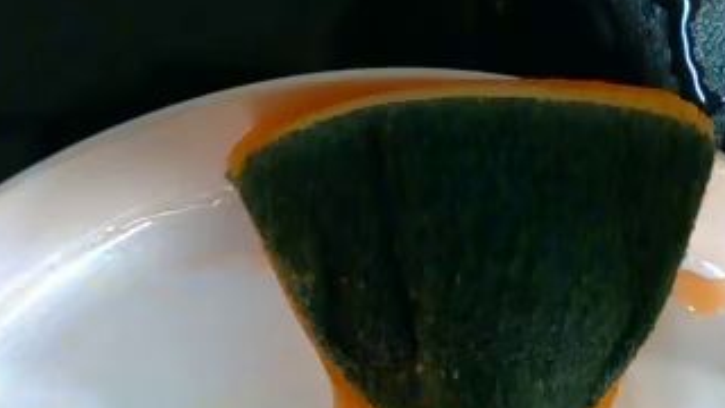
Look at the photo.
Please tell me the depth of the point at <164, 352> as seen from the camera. 113mm
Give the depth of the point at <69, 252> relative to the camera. 107mm
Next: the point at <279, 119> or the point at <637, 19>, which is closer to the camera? the point at <279, 119>
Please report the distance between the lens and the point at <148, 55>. 117mm
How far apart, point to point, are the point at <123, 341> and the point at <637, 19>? 101mm
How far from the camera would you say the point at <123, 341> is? 111mm
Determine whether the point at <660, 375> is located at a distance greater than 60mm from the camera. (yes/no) yes
